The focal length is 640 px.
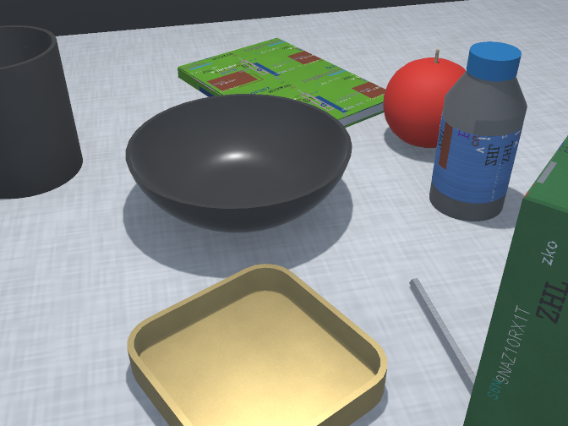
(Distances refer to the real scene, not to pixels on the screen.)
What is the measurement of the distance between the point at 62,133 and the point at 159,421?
0.784 ft

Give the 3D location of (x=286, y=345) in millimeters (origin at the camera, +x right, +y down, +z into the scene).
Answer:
(1, 70, 342)

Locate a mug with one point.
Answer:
(8, 109)

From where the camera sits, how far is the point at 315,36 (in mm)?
709

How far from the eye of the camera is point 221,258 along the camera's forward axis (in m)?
0.405

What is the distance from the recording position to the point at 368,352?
12.87 inches

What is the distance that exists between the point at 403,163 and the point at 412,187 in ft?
0.107

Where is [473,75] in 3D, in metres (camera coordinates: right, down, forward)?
(0.115, -0.083, 0.391)

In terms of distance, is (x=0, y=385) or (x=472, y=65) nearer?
(x=0, y=385)

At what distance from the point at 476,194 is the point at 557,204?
0.231 m

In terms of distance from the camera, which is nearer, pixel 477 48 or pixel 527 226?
pixel 527 226

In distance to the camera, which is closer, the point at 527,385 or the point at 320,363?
the point at 527,385

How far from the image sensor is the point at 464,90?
39.7cm

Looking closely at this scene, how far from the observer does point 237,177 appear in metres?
0.473

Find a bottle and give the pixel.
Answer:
[479,135]

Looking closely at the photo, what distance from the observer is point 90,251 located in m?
0.410

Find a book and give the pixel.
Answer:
(286, 79)

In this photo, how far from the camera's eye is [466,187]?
0.420 m

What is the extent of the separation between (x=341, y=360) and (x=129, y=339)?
109 millimetres

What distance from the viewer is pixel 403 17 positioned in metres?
0.756
